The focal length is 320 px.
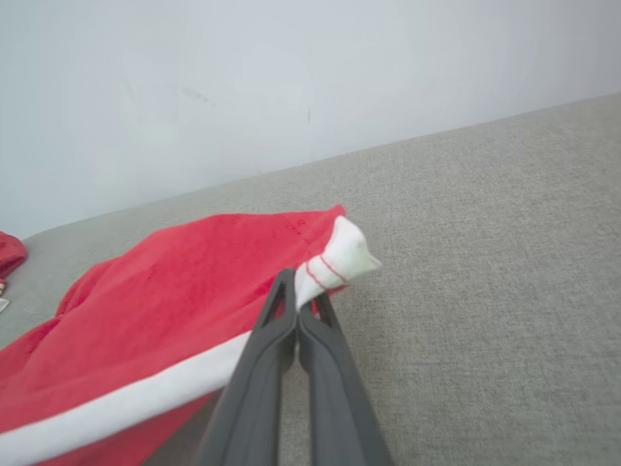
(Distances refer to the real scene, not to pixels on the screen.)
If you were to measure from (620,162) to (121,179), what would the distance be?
0.733 metres

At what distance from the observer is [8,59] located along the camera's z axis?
0.516 m

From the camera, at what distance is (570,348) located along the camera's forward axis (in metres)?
0.131

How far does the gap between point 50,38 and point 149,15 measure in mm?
183

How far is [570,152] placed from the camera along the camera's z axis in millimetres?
230

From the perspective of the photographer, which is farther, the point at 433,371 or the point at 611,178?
the point at 611,178

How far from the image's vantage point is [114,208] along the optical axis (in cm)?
69.6

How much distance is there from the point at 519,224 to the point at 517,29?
1.168ft

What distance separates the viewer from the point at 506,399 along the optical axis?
124 mm

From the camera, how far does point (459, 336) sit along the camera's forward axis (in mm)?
149

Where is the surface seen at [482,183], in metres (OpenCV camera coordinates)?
(0.122, -0.035, 0.230)

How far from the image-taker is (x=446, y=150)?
0.285 metres

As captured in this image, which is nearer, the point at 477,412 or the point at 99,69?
the point at 477,412

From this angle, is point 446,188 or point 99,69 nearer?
point 446,188

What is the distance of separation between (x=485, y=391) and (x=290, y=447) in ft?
0.286

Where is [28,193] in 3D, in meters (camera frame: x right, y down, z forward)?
(-0.651, -0.093, 0.705)

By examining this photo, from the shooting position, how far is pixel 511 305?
0.153 meters

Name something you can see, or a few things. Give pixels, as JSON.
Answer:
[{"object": "white cuff", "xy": [345, 255]}]
